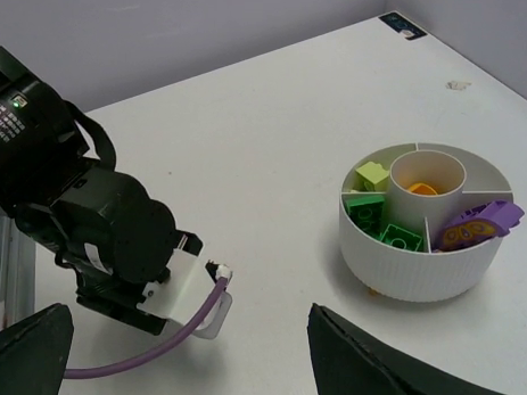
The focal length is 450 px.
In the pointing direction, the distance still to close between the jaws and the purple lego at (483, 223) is 17.2 centimetres.
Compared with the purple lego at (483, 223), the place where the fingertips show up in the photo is lower.
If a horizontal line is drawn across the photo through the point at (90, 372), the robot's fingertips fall above it.
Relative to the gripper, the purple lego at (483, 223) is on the right.
